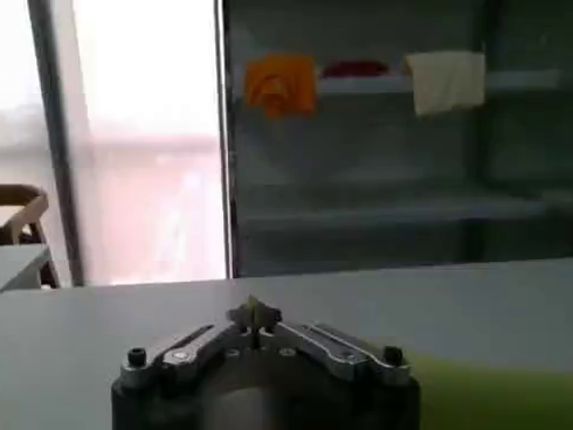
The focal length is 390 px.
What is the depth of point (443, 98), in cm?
101.6
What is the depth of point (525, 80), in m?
1.040
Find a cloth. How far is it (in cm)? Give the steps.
Position in the image: (281, 76)
Endpoints: (244, 86), (315, 86)
Size in the image = 315 - 244 = 71 px
Actual size ~ 18.1 cm
Distance from the camera = focal length * actual size / size in the image = 390 * 18.1 / 71 = 99.4 cm
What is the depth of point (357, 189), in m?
1.335
